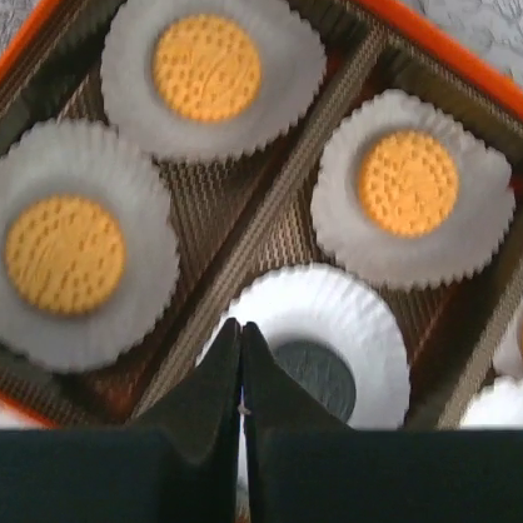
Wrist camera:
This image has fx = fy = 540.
Query: Looking at the picture, what's the actual width of the golden cookie at pixel x=66, y=253? Roughly is fine.
Result: roughly 46 millimeters
Query: I'd like the distance from the camera to the golden cookie at pixel x=66, y=253. Roughly is fine.
Result: roughly 216 millimeters
